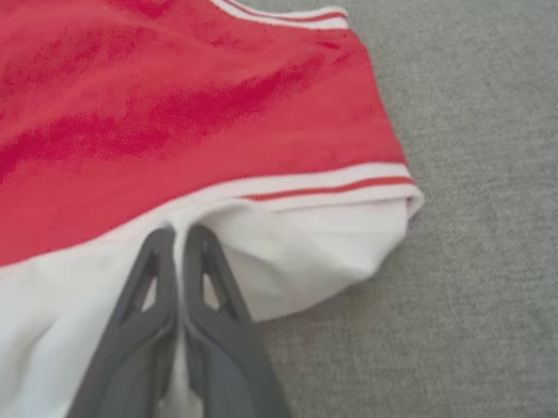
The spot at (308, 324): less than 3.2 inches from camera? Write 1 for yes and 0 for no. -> 0
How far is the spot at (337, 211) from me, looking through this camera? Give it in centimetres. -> 14 centimetres.
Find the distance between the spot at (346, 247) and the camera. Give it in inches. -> 5 inches.
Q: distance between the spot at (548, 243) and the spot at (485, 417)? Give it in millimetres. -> 48 millimetres.
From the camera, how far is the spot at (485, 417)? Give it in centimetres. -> 12 centimetres.
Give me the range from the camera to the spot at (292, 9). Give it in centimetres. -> 23 centimetres.
